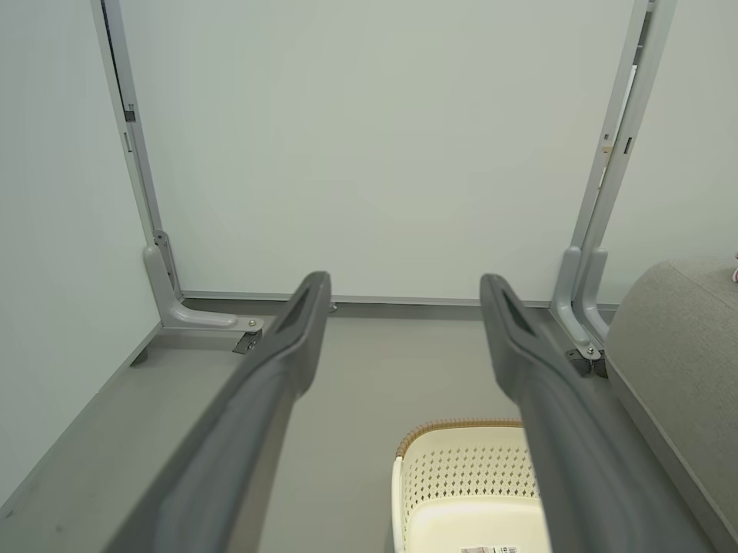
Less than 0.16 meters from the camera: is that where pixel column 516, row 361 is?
Yes.
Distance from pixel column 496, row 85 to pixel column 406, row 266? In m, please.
approx 0.431 meters
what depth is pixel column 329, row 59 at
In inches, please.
Somewhere near 27.3 inches.
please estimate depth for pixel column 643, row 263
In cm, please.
Somewhere near 88.3 centimeters.
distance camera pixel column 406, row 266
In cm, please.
Around 89.9 centimeters.
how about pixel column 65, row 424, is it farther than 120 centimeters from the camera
No.
